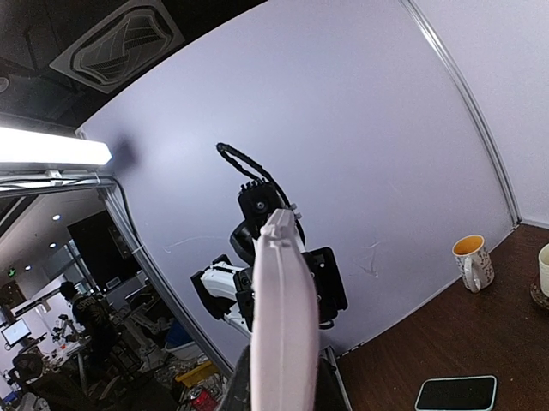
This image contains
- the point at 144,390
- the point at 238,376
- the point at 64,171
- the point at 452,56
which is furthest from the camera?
the point at 144,390

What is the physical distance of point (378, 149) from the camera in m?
0.712

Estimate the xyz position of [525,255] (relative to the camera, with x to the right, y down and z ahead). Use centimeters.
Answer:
(64.6, 13.7, 56.4)

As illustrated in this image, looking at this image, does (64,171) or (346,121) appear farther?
(346,121)

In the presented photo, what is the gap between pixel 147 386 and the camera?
261.7 cm

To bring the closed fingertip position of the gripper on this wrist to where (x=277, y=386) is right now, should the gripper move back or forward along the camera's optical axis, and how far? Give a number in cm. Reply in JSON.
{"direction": "back", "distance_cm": 3.9}

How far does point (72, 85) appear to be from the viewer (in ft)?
7.196

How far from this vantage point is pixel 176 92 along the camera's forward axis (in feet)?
2.243

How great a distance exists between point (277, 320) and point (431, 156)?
0.792 meters

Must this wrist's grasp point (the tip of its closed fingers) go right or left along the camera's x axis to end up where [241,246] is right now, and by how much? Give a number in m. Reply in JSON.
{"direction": "left", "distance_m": 0.048}

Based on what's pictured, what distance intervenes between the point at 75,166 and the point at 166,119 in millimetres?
268

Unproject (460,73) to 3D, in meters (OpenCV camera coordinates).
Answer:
(0.532, -0.382, 0.681)

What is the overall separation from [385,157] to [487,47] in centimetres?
41.6

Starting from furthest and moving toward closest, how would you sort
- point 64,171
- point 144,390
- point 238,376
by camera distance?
point 144,390 → point 64,171 → point 238,376

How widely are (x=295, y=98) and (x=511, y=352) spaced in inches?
29.37

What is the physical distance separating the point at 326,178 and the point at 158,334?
3.517 feet

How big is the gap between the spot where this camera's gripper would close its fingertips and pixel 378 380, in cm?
60.8

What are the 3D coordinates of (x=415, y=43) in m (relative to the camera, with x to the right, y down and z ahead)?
(0.393, -0.460, 0.687)

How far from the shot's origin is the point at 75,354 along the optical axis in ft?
8.239

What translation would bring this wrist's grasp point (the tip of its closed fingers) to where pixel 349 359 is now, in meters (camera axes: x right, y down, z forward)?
(0.183, 0.354, 0.580)

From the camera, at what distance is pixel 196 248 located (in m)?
0.724

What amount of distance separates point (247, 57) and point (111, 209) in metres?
0.534

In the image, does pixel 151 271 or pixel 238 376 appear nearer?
pixel 238 376

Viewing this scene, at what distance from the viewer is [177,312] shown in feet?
2.353

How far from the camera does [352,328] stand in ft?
2.473

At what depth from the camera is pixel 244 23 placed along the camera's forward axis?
670 millimetres

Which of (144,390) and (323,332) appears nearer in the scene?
(323,332)
